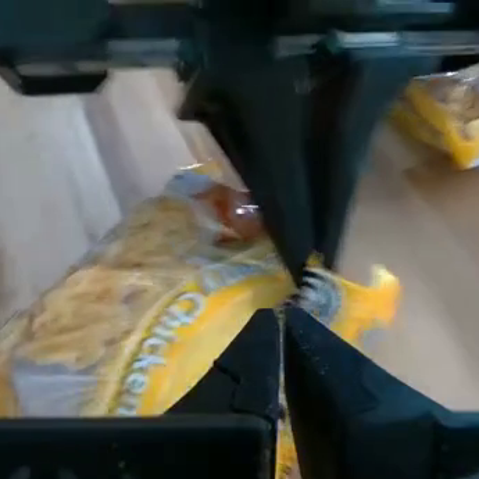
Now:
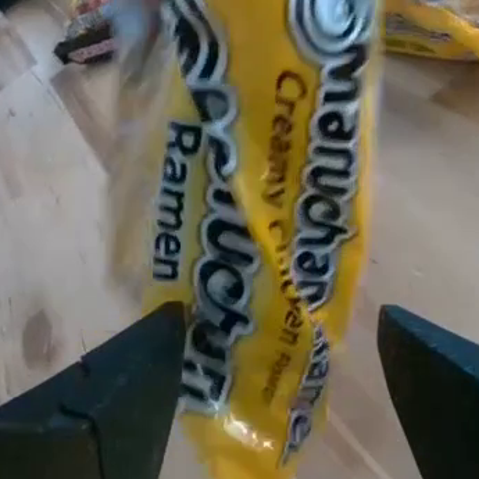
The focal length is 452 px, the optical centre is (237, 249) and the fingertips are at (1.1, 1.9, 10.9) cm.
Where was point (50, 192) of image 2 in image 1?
[22, 126]
